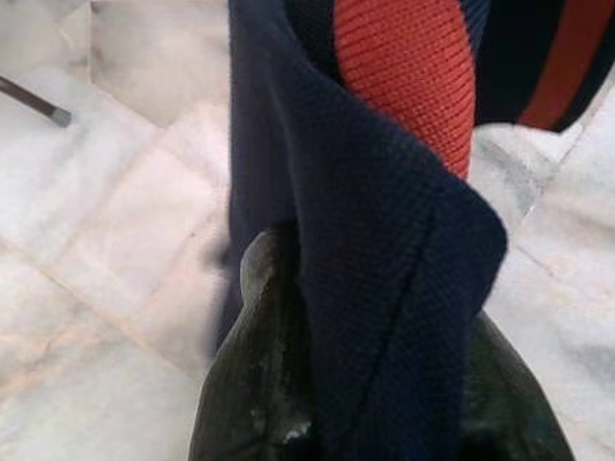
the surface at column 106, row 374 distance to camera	737mm.
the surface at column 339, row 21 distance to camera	63mm.
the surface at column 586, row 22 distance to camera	131mm.
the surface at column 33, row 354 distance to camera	740mm.
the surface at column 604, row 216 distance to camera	910mm.
